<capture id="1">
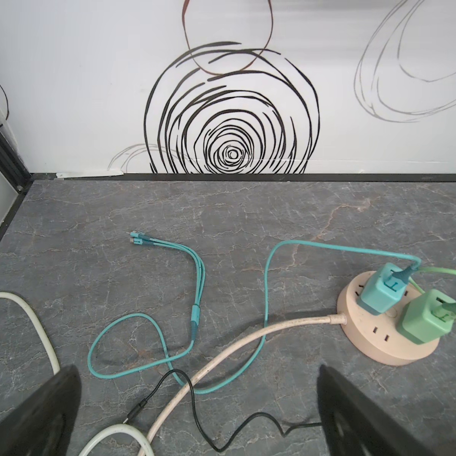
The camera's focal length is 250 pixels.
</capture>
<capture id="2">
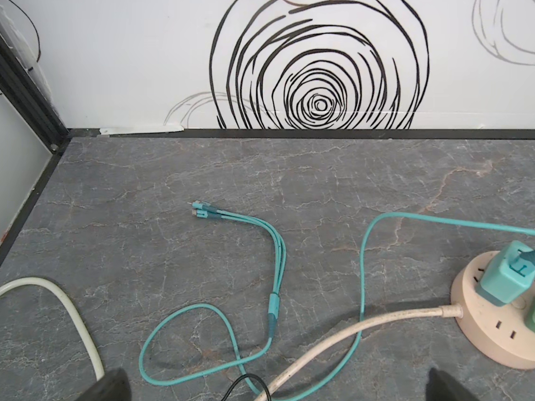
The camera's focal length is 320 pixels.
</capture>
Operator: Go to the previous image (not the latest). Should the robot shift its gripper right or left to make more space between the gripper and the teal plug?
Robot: left
